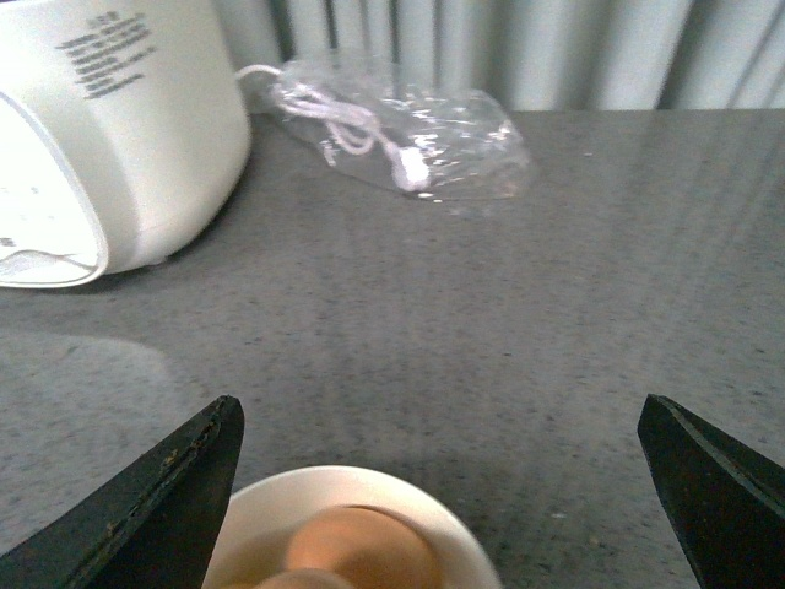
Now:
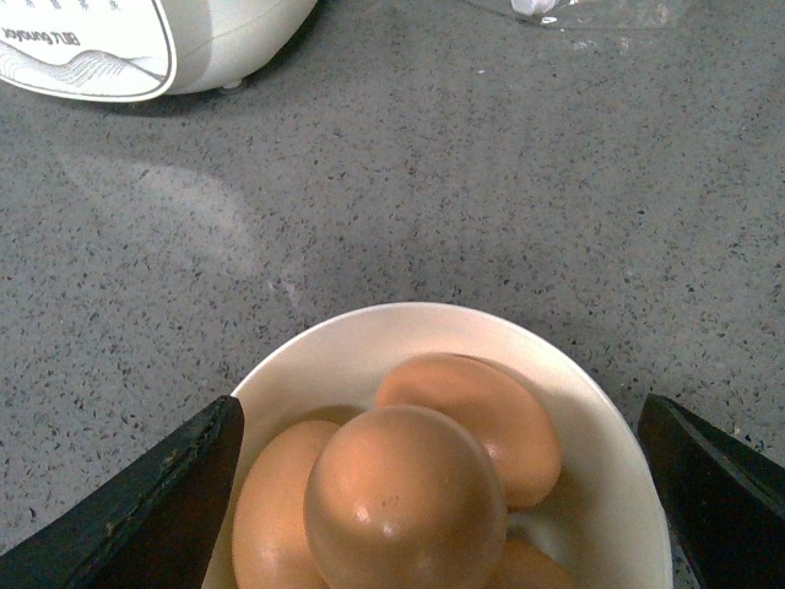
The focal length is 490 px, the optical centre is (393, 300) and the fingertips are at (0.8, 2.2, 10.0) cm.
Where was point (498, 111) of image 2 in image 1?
[389, 273]
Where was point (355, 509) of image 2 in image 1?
out of view
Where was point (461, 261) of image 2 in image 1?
[363, 412]
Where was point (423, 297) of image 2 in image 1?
[332, 448]
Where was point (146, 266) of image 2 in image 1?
[72, 443]
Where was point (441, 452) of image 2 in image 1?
out of view
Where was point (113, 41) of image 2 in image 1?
[48, 242]
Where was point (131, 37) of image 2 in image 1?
[65, 238]
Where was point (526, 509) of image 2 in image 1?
out of view
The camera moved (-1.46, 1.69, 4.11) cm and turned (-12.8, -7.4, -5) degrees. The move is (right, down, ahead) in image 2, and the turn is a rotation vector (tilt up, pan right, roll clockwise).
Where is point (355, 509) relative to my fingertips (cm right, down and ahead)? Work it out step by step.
In image 1: out of view, so can't triangulate
Depth ~ 8.7 cm
Right of the camera = (x - centre x) * depth / focal length = (355 - 393) * 8.7 / 490 = -0.7 cm
Down from the camera = (y - centre y) * depth / focal length = (509 - 300) * 8.7 / 490 = 3.7 cm
Offset = (right, down, depth) - fingertips = (-0.7, 3.7, 8.7) - (0.8, 2.2, 10.0) = (-1.5, 1.5, -1.3) cm
Is that point where the fingertips would close? yes
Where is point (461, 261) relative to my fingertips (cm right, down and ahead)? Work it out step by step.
In image 1: (363, 412)
Lens distortion: small
Without the rotation = (363, 412) rotated by (12.8, 7.4, 5) degrees = (422, 300)
Disparity in x = 422 - 461 = -39 px
Pixels from centre = 422 - 393 = 29 px
Depth = (focal length * move right - pixels from centre * move ahead) / disparity = (490 * (-1.46) - 29 * 4.11) / (-39) = (-715.4 - 119.19) / (-39) = -834.59 / (-39) = 21.4 cm
Right of the camera = (x - centre x) * depth / focal length = (461 - 393) * 21.4 / 490 = 3.0 cm
Down from the camera = (y - centre y) * depth / focal length = (261 - 300) * 21.4 / 490 = -1.7 cm
Offset = (right, down, depth) - fingertips = (3.0, -1.7, 21.4) - (0.8, 2.2, 10.0) = (2.2, -3.9, 11.4) cm
Is that point where the fingertips would close? no
